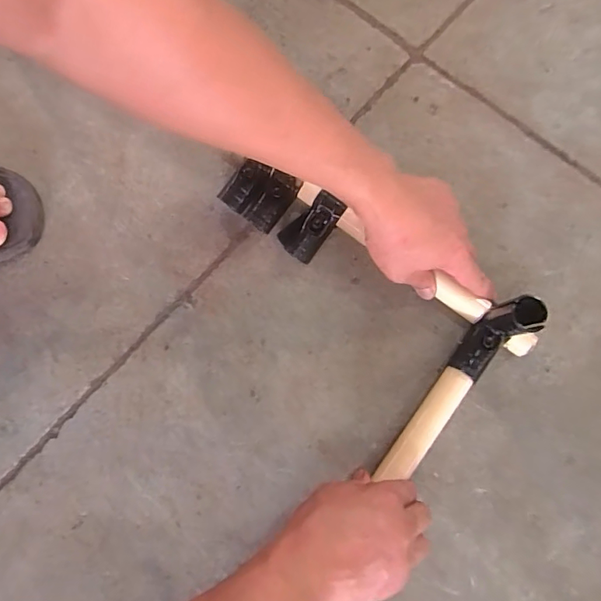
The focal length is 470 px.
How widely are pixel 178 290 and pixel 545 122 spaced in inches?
17.84

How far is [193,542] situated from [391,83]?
0.530 metres

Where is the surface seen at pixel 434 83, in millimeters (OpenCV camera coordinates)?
(154, -250, 541)

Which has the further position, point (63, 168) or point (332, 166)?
point (63, 168)

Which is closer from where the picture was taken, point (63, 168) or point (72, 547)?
point (72, 547)

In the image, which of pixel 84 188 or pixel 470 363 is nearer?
pixel 470 363

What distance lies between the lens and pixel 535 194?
0.523 m

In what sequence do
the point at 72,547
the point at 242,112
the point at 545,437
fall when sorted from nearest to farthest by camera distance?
the point at 242,112 < the point at 72,547 < the point at 545,437

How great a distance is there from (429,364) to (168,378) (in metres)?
0.266

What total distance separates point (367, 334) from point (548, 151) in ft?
0.969

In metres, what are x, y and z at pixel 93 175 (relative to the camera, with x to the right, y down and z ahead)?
(-0.230, -0.139, 0.511)

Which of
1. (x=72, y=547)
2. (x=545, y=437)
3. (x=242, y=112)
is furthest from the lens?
(x=545, y=437)

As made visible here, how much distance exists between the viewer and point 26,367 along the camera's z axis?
47.0 cm

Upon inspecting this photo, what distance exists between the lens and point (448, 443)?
0.477 m

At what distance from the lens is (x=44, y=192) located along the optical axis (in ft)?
1.664

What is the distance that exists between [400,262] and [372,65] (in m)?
0.274

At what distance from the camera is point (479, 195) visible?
52.4cm

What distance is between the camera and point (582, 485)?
0.480m

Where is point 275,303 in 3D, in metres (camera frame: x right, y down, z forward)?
(-0.026, 0.003, 0.491)

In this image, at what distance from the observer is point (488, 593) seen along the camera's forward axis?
46.0 cm

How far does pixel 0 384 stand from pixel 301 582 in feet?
1.154

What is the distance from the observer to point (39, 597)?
43.8cm

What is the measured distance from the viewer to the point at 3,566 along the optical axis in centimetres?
43.7
